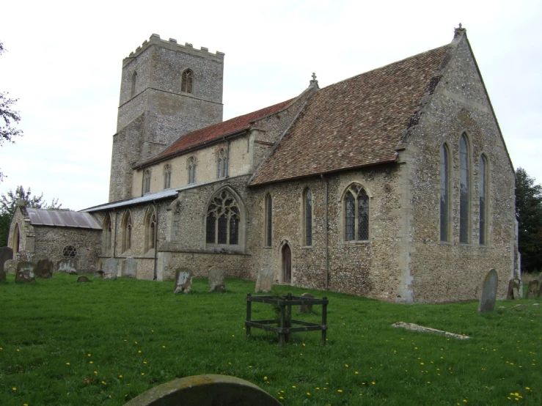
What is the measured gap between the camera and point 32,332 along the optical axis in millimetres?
9820

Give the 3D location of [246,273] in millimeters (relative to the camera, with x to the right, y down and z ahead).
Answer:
(-1258, 3570, 26734)

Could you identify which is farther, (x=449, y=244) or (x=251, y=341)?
(x=449, y=244)

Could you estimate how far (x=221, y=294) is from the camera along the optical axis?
17312 mm

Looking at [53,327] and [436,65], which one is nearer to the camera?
[53,327]

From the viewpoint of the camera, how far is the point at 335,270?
2139 centimetres

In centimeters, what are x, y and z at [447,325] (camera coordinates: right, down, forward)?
(421, 291, 1263)

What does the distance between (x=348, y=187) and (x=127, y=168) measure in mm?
23746

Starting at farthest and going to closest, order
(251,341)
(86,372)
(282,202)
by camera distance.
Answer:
(282,202)
(251,341)
(86,372)

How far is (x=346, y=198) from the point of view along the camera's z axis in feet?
70.3

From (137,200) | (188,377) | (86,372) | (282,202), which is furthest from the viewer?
(137,200)

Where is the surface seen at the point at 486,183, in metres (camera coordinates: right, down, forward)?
(9.44, -0.85, 23.20)

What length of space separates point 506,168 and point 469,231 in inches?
174

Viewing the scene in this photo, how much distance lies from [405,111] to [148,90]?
996 inches

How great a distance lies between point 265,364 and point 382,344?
2.89 m

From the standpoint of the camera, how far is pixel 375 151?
20.3 m

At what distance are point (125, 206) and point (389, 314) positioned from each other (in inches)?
840

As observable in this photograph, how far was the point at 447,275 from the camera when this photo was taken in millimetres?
20328

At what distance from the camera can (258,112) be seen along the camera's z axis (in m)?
32.6

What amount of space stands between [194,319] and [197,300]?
3667 mm

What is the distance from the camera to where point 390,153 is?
1952 cm

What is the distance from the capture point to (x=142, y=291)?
58.7 feet

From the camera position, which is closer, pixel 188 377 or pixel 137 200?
pixel 188 377
